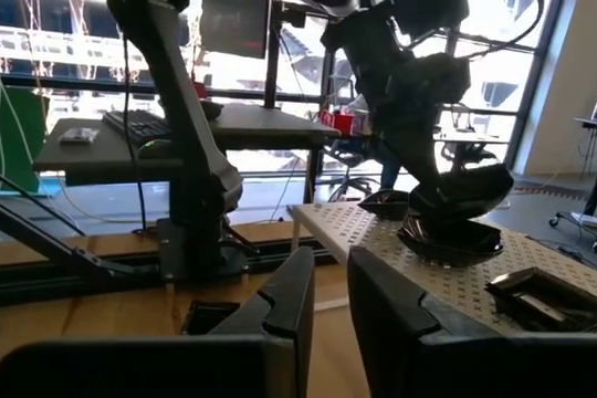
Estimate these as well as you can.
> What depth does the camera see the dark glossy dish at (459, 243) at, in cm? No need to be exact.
32 centimeters.
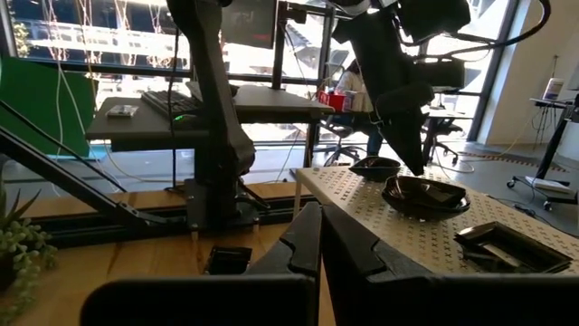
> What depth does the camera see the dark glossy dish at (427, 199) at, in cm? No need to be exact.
32 centimeters.
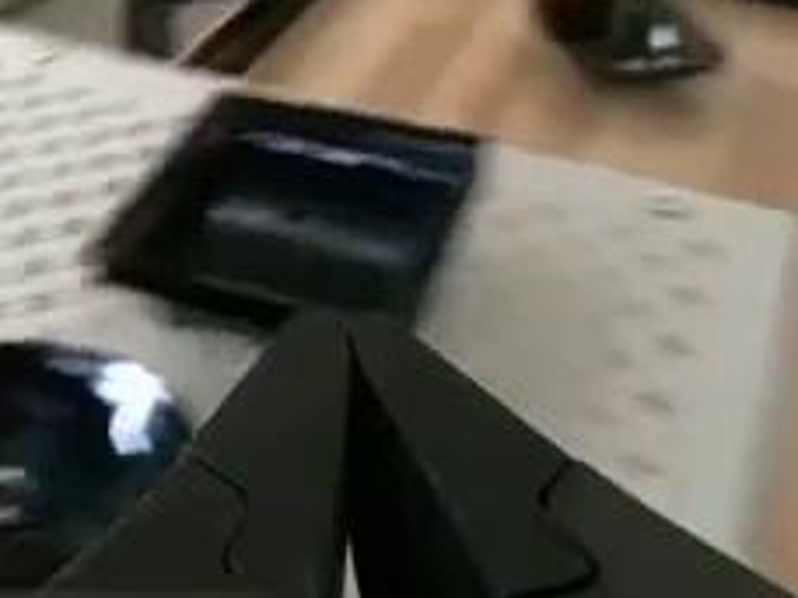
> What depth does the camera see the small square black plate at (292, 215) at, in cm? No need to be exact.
24 centimeters.
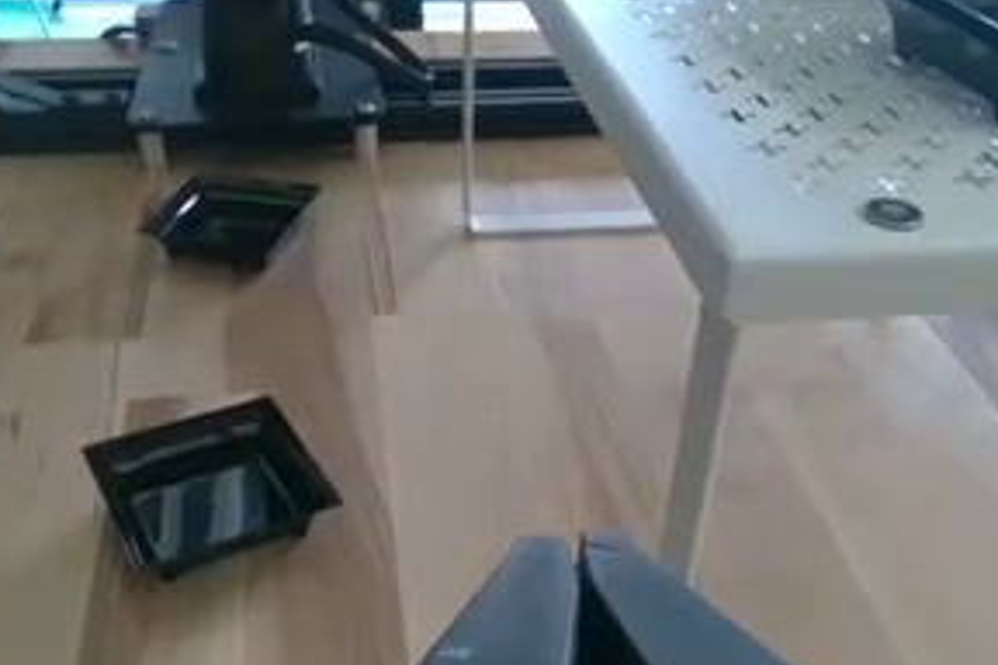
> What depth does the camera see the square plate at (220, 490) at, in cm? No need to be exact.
35 centimeters.
